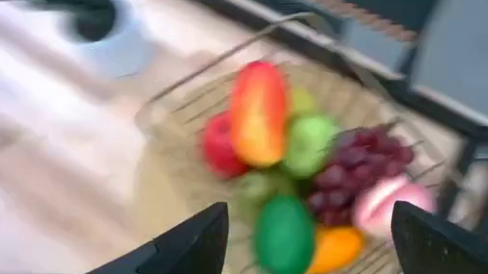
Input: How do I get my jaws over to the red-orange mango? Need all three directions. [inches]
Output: left: 1.4, up: 0.2 and forward: 9.0
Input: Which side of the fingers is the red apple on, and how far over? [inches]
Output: left: 3.3
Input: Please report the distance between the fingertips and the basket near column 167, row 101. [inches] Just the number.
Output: 16.0
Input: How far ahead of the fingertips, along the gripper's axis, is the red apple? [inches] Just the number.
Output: 9.5
